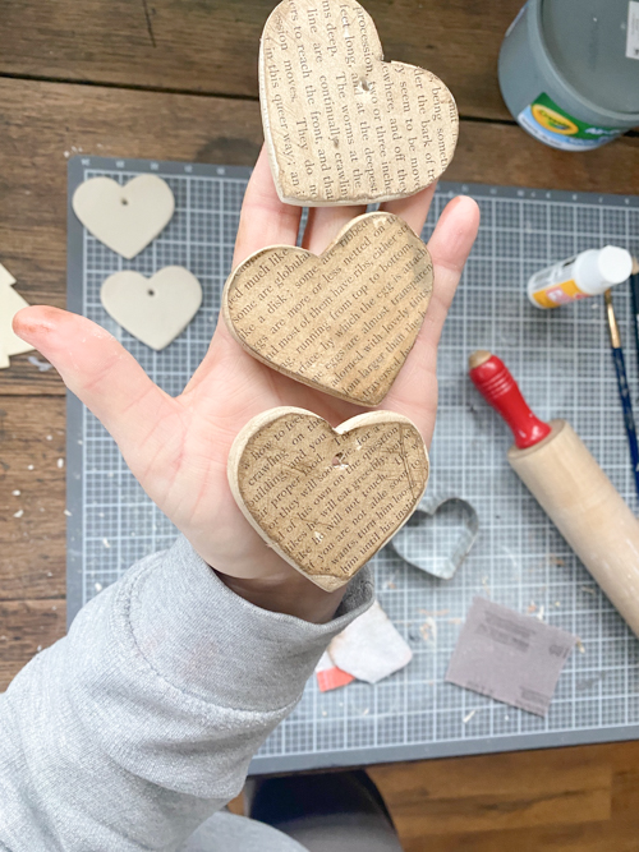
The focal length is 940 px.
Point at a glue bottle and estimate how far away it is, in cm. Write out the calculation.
Pixel: (579, 276)
Endpoints: (528, 295), (631, 257)
Size in pixels = √((631 - 528)² + (295 - 257)²) = 110 px
Real size ≈ 8.0 cm
Distance from the camera = focal length × real size / size in pixels = 940 × 8.0 / 110 = 68.4 cm
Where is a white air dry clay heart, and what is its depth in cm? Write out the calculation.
Pixel: (124, 211)
Endpoints: (73, 210), (173, 211)
Size in pixels = √((173 - 73)² + (211 - 210)²) = 100 px
Real size ≈ 7.2 cm
Distance from the camera = focal length × real size / size in pixels = 940 × 7.2 / 100 = 67.7 cm
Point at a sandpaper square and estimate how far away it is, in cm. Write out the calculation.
Pixel: (509, 657)
Endpoints: (459, 638), (559, 675)
Size in pixels = √((559 - 459)² + (675 - 638)²) = 107 px
Real size ≈ 8.3 cm
Distance from the camera = focal length × real size / size in pixels = 940 × 8.3 / 107 = 72.9 cm
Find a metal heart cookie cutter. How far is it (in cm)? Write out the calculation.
Pixel: (438, 534)
Endpoints: (412, 565), (468, 502)
Size in pixels = √((468 - 412)² + (565 - 502)²) = 84 px
Real size ≈ 6.4 cm
Distance from the camera = focal length × real size / size in pixels = 940 × 6.4 / 84 = 71.6 cm
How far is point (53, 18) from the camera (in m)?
0.67
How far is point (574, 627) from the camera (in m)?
0.75
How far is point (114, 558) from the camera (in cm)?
68.7
